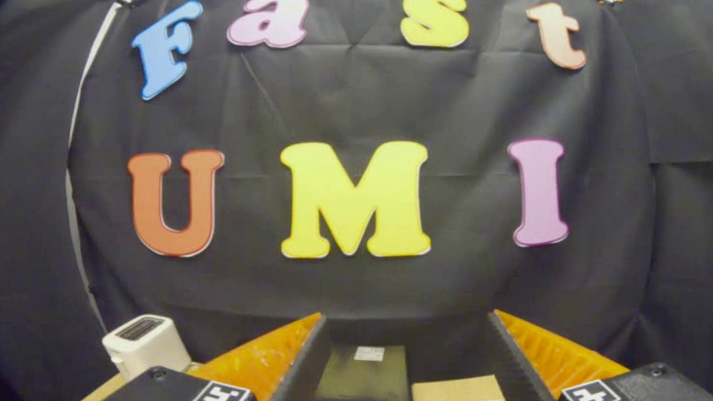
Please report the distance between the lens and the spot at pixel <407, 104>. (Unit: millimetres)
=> 726 millimetres
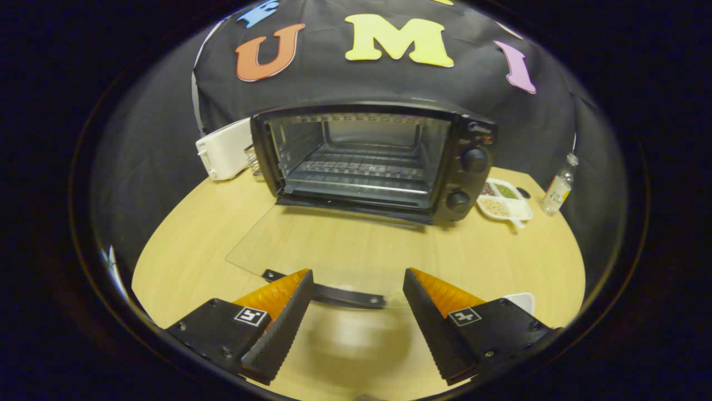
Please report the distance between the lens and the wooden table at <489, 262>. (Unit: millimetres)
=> 211 millimetres
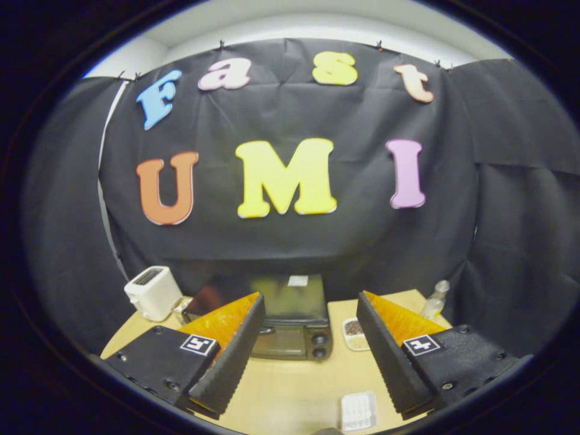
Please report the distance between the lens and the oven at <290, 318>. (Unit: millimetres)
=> 342 millimetres
